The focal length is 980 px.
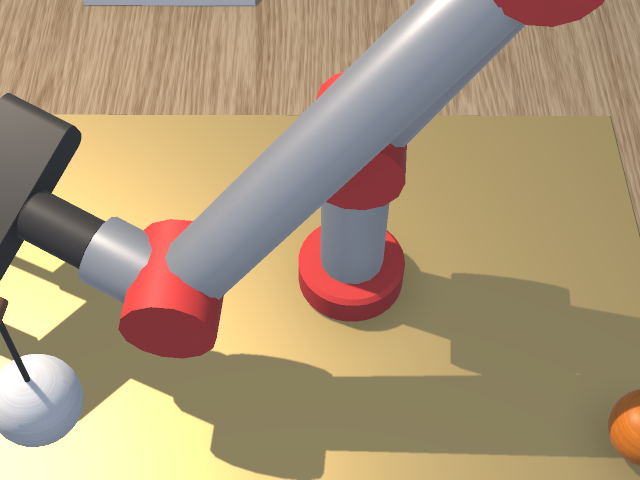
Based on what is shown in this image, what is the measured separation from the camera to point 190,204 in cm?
97.4

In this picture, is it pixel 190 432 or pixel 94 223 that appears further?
pixel 190 432

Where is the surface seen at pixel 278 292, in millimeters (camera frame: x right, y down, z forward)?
(-39, 49, 914)

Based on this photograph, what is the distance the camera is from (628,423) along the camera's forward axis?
0.783 meters

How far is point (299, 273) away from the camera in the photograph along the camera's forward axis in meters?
0.897

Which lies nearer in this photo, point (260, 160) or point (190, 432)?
point (260, 160)

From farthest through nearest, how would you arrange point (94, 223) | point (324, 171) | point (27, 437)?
point (94, 223)
point (324, 171)
point (27, 437)

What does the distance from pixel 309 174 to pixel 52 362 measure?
210 millimetres

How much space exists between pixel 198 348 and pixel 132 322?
0.185 ft

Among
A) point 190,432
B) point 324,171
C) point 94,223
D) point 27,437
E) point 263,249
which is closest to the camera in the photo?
point 27,437

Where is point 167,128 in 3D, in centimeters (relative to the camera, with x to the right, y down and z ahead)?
(-16.1, -11.8, 103.4)

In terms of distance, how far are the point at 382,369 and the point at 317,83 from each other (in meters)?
1.197

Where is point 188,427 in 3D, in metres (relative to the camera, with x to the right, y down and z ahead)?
(-0.112, 0.159, 0.832)

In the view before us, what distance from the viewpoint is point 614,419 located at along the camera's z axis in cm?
79.7

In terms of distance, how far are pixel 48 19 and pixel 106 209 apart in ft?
4.120

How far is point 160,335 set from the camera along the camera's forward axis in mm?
742

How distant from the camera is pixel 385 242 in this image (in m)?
0.906

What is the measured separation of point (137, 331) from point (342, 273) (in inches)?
8.13

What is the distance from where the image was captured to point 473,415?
84.1 centimetres

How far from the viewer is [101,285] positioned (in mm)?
751

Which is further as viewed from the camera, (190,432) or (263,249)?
(190,432)

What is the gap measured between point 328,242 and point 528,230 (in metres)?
0.228

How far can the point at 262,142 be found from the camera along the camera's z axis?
3.359 ft
